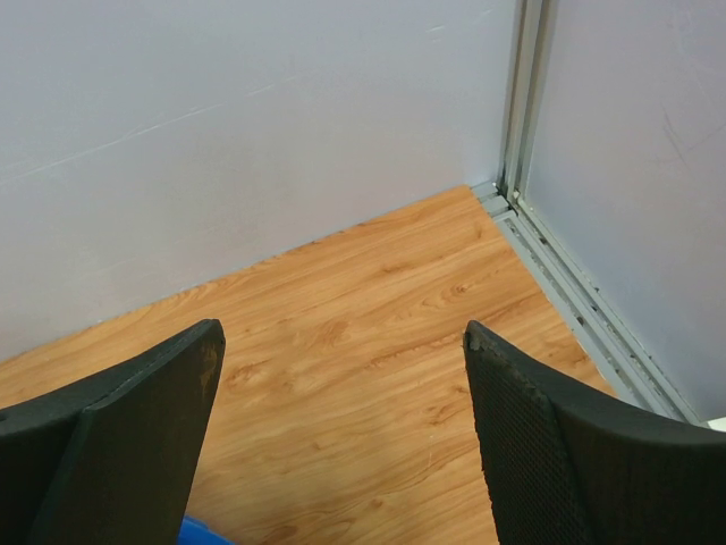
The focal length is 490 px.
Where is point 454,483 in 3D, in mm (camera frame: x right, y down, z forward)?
(87, 201, 467)

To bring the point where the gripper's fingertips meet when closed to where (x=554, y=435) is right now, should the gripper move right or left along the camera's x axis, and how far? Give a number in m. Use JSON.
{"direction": "right", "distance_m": 0.038}

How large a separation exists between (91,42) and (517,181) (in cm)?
52.4

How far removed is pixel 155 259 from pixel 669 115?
54.7cm

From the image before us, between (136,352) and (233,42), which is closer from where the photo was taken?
(233,42)

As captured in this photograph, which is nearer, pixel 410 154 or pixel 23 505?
pixel 23 505

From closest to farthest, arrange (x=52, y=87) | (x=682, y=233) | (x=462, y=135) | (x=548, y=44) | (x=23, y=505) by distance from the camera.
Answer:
(x=23, y=505) → (x=52, y=87) → (x=682, y=233) → (x=548, y=44) → (x=462, y=135)

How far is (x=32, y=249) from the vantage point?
20.21 inches

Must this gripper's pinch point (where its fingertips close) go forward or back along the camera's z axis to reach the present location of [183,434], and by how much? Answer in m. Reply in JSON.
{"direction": "back", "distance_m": 0.029}

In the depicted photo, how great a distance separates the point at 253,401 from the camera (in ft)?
1.781

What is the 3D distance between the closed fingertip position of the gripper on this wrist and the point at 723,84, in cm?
36.0

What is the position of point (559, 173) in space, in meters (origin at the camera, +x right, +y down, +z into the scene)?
(0.237, -0.120, 0.588)

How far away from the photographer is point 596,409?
0.081m

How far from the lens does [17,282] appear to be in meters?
0.538

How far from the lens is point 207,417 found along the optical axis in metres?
0.136

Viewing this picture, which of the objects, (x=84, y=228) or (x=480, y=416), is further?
(x=84, y=228)

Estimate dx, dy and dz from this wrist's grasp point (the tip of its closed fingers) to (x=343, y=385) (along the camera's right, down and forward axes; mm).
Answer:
(-14, 106, 389)

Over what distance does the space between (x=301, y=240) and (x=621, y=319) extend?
40.7cm

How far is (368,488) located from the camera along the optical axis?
1.559 feet

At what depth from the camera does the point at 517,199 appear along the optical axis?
684mm

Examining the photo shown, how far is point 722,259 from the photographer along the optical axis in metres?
0.405

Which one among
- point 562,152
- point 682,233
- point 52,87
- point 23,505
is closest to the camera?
point 23,505

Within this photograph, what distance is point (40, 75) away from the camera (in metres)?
0.392

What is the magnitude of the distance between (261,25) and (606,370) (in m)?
0.491

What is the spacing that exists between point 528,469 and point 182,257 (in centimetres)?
57.0

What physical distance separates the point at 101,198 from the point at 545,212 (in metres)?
0.542

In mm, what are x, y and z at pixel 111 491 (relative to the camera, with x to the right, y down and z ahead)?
(-45, 39, 86)
